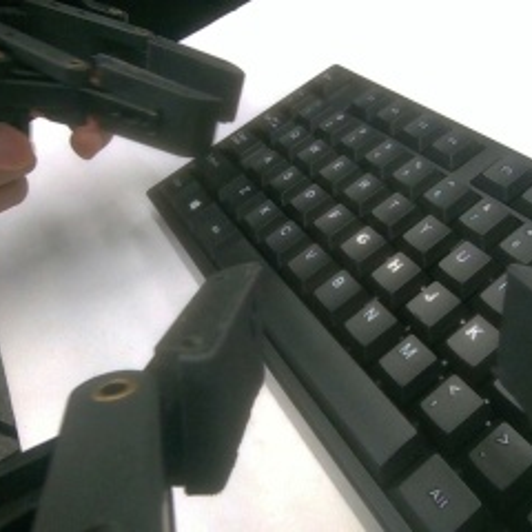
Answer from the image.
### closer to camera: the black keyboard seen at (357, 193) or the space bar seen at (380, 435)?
the space bar

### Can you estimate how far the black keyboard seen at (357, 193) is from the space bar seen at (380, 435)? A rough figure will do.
0.10 m

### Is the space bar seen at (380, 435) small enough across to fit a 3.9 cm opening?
yes

